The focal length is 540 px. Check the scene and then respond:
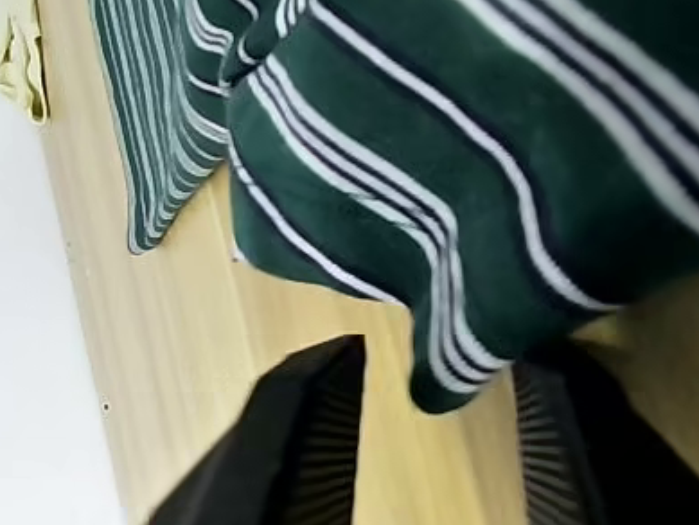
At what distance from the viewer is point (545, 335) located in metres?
0.08

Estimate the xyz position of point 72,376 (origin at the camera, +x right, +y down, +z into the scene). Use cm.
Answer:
(-31.5, 13.3, 67.5)

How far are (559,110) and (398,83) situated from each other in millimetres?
28

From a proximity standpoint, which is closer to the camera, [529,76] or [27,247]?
[529,76]

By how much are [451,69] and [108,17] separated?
0.29m

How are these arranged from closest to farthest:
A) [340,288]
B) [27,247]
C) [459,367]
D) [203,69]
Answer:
[459,367] → [340,288] → [203,69] → [27,247]

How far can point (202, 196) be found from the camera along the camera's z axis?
0.829ft

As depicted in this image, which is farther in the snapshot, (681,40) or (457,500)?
(457,500)

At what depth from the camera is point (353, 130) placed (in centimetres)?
9.9

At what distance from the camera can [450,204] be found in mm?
88

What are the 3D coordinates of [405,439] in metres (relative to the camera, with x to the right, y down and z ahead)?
(0.015, 0.048, 0.145)

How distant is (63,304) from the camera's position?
68.4 centimetres

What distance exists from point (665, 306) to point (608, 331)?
1.0 centimetres

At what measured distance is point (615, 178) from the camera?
6.9 centimetres

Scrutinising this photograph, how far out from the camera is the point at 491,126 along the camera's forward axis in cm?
8.1

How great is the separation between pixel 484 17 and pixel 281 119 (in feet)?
0.16

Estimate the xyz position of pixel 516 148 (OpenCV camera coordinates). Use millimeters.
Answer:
(25, -17, 79)

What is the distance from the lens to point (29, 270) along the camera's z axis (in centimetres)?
67.6

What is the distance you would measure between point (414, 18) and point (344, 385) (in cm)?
5.8

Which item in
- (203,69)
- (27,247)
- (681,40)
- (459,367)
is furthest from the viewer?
(27,247)

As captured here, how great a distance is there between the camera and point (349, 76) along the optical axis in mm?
96

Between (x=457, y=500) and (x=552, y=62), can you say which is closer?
(x=552, y=62)
